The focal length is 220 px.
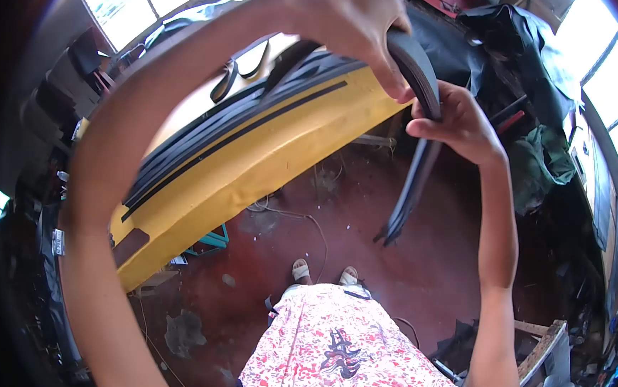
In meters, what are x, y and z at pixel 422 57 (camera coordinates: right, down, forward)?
(0.098, -0.124, 0.149)

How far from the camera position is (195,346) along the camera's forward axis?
1.246m

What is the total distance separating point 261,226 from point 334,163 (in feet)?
2.210

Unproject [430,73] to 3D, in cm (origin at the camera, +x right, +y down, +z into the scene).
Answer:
(11.1, -11.5, 16.0)

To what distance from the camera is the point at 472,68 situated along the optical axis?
2.506ft

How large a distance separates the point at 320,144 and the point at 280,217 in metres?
0.839

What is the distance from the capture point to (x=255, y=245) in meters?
1.486

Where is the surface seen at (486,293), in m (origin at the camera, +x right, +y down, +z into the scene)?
(0.296, 0.169, 0.250)

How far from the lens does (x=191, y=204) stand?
0.734m

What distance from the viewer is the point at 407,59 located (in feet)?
0.476

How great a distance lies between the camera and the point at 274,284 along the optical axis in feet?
4.564

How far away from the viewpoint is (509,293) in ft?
0.701

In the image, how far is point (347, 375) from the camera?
0.202m

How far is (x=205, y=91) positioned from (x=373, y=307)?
1.046 meters

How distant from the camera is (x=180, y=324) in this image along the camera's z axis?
1224mm

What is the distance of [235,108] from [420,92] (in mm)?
729
